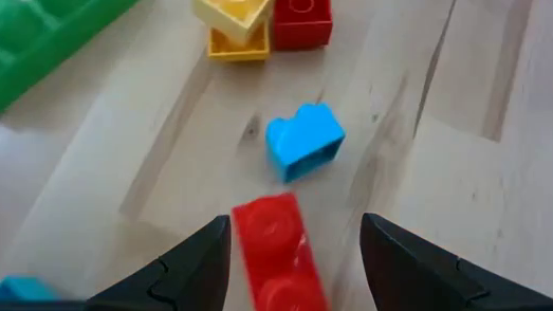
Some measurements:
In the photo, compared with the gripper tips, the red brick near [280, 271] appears lower.
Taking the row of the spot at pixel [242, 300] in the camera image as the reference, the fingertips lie above it.
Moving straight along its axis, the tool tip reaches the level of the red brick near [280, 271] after 18 millimeters.
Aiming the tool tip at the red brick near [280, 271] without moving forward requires 5 millimeters left and 30 millimeters down.
